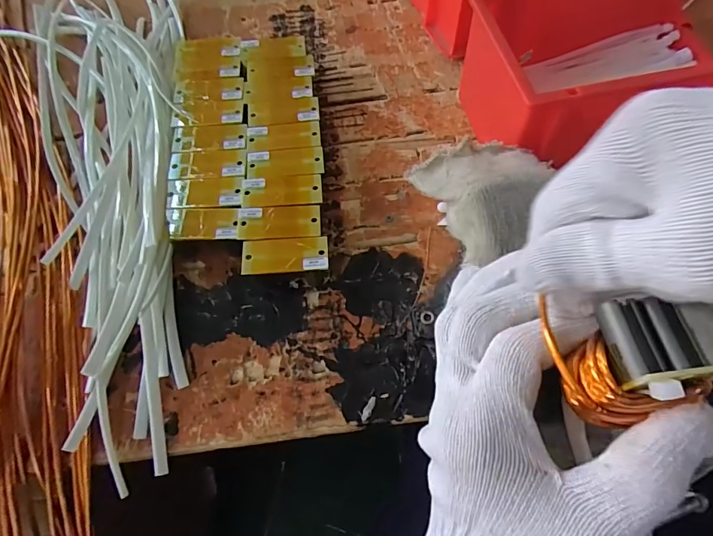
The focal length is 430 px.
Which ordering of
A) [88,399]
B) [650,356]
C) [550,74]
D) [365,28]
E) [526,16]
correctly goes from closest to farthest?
1. [650,356]
2. [88,399]
3. [526,16]
4. [550,74]
5. [365,28]

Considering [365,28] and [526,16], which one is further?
[365,28]

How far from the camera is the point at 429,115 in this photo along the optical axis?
1.519 ft

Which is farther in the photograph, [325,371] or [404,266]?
[404,266]

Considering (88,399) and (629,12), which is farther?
(629,12)

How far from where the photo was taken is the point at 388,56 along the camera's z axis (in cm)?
51.1

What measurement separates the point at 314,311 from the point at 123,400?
165 mm

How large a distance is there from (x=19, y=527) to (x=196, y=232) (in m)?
0.256

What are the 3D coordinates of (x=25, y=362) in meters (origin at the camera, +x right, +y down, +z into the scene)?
(-0.260, 0.074, 0.334)

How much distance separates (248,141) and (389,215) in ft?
0.505

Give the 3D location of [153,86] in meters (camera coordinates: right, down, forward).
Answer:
(-0.210, -0.187, 0.441)

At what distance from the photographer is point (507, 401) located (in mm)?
178

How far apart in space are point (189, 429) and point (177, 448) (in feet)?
0.051

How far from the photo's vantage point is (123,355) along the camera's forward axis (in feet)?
1.133

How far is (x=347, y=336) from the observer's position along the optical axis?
354 mm

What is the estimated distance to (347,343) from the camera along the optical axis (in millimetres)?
352

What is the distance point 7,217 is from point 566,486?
0.480m

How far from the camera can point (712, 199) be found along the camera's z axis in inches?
5.10

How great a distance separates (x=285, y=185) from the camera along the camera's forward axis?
1.260ft

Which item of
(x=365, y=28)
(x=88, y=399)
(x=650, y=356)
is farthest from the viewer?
(x=365, y=28)

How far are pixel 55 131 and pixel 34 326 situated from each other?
234 millimetres

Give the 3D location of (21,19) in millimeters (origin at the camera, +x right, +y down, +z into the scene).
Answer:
(-445, -329, 566)

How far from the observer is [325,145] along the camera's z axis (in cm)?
44.7
